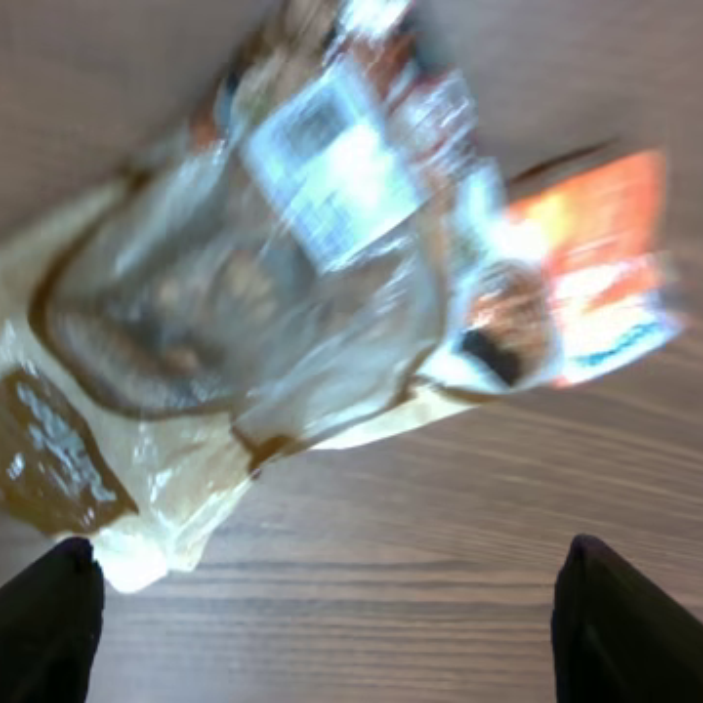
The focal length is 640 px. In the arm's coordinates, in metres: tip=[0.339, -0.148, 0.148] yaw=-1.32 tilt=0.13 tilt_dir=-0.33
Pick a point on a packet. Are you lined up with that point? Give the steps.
Packet: pixel (288, 293)
Spot straight below the gripper: (265, 324)
Gap right in the picture ≈ 0.008 m
Gap up in the picture ≈ 0.010 m
Picture right, in the arm's axes = (cos(yaw), sin(yaw)) = (cos(-1.32), sin(-1.32)) = (0.248, -0.969)
Picture up, in the arm's axes = (-sin(yaw), cos(yaw)) = (0.969, 0.248)
Move = gap right × picture right + gap up × picture up = 0.008 × (0.248, -0.969) + 0.010 × (0.969, 0.248) = (0.012, -0.005) m
Goal = tip + move = (0.339, -0.148) + (0.012, -0.005) = (0.351, -0.153) m
Length of the move = √(0.012² + (-0.005)²) = 0.013 m
Lined up (within 0.02 m)? 0.013 < 0.02, so yes
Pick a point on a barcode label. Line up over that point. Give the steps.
Barcode label: pixel (323, 163)
Spot straight below the gripper: (265, 324)
Gap right in the picture ≈ 0.018 m
Gap up in the picture ≈ 0.052 m
Picture right, in the arm's axes = (cos(yaw), sin(yaw)) = (cos(-1.32), sin(-1.32)) = (0.248, -0.969)
Picture up, in the arm's axes = (-sin(yaw), cos(yaw)) = (0.969, 0.248)
Move = gap right × picture right + gap up × picture up = 0.018 × (0.248, -0.969) + 0.052 × (0.969, 0.248) = (0.055, -0.005) m
Goal = tip + move = (0.339, -0.148) + (0.055, -0.005) = (0.394, -0.153) m
Length of the move = √(0.055² + (-0.005)²) = 0.055 m
Lined up already (within 0.02 m)? 0.055 ≥ 0.02, so no
